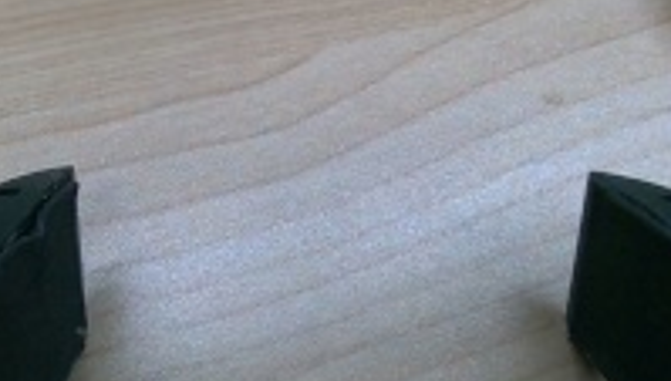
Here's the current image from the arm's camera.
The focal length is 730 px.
Estimate the camera's range to the spot at (102, 28).
[a] 0.128 m
[b] 0.069 m
a
Depth of the spot at (399, 203) from the viewer?
[a] 0.117 m
[b] 0.020 m
[c] 0.065 m
[d] 0.036 m
a
If I'm looking through this camera, how far away is the spot at (170, 359)?
[a] 0.057 m
[b] 0.102 m
b
Under 0.17 m from the camera, the spot at (379, 207)?
[a] No
[b] Yes
b
Not the pixel distance, the real one: how far is the spot at (170, 359) from the spot at (102, 28)?
[a] 0.062 m
[b] 0.135 m
a
What's the depth to the spot at (288, 156)?
[a] 0.084 m
[b] 0.119 m
b
Between the spot at (399, 203) and the spot at (291, 281), what's the distance?
[a] 0.040 m
[b] 0.022 m
b
